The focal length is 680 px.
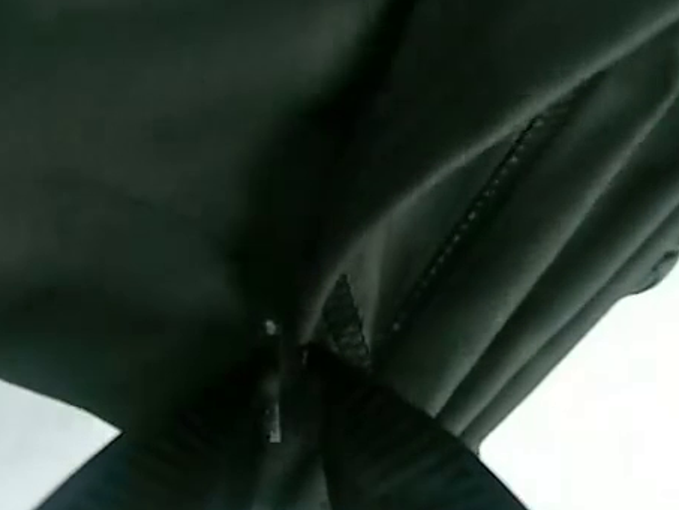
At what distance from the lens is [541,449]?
16.7 centimetres

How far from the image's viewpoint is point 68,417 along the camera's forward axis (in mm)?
153

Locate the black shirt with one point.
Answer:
(143, 83)

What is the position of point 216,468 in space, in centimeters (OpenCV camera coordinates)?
(-1.7, 2.9, 9.4)

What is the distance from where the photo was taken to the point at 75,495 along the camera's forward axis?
3.38 inches

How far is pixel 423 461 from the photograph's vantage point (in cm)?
9.6

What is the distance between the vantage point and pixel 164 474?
3.61 inches

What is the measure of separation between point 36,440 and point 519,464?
11.4cm

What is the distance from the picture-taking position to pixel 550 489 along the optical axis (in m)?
0.170

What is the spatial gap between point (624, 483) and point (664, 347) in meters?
0.036

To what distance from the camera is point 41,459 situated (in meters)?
0.155

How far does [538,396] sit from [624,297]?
30mm

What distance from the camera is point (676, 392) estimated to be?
6.56 inches

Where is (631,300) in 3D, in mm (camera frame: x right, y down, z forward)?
(66, 10, 158)
